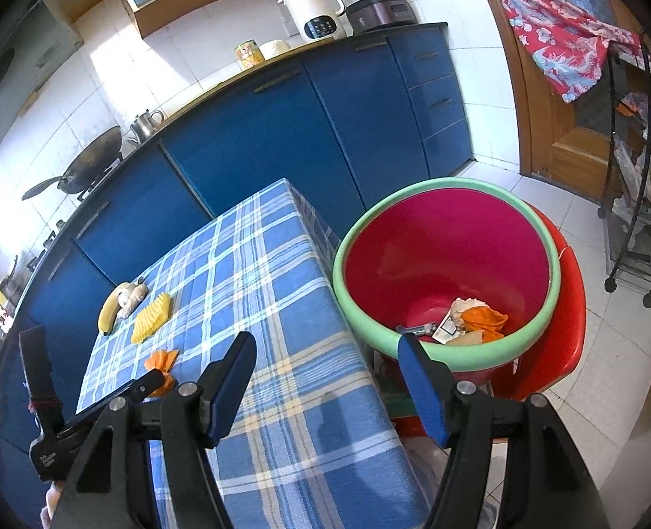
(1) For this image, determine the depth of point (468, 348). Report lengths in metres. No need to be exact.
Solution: 0.16 metres
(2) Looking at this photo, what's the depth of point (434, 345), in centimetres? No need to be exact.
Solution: 17 centimetres
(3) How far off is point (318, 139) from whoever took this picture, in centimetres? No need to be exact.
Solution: 76 centimetres
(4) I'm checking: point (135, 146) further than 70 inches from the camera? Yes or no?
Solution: no
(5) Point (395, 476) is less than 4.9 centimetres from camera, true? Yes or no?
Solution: no
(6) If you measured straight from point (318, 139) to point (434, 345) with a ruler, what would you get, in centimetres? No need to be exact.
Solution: 75 centimetres
